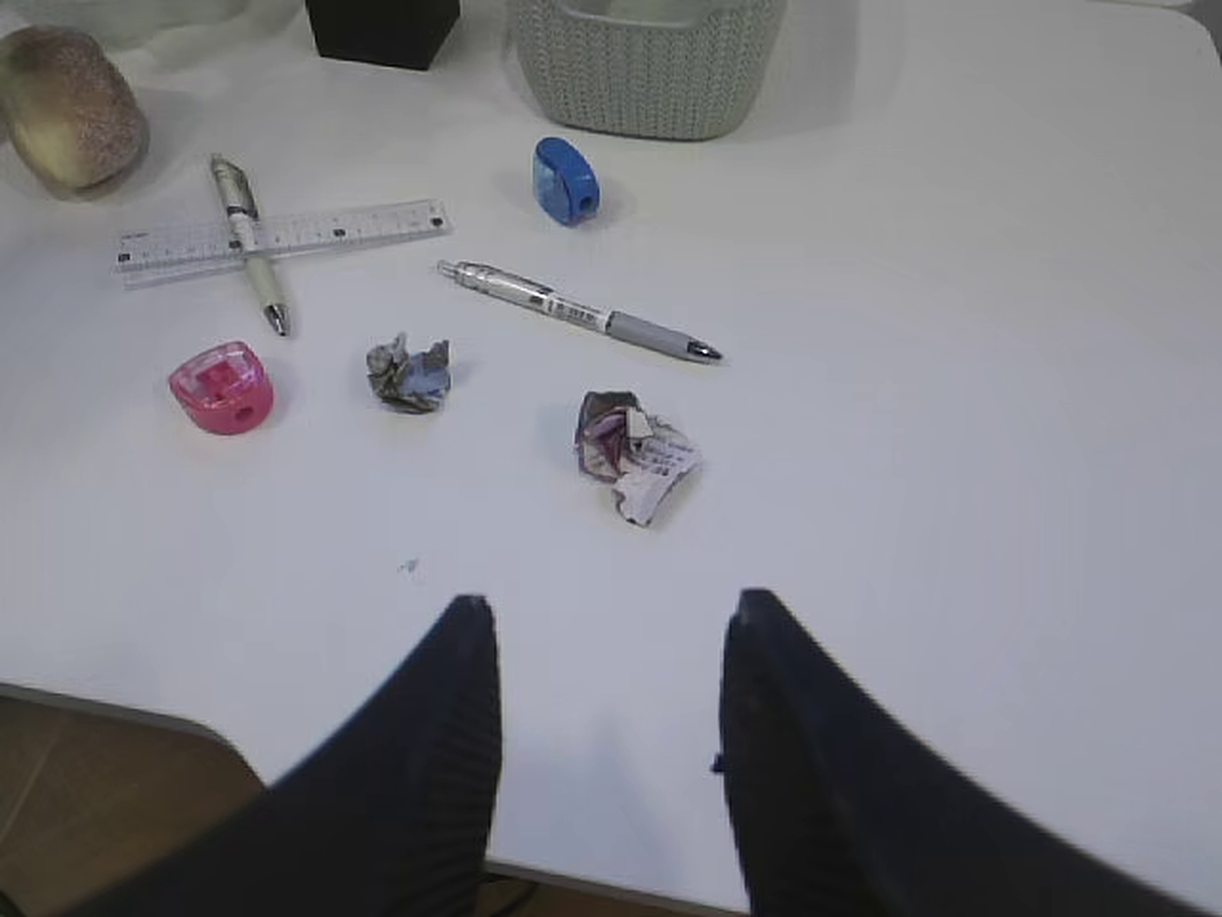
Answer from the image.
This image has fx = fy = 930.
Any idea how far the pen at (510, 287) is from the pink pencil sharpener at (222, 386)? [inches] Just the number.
5.4
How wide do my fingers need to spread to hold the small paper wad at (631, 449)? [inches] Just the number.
1.9
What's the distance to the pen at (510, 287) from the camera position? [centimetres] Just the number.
45.5
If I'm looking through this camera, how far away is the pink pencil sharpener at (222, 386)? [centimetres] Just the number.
40.8
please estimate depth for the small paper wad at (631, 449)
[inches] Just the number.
15.3
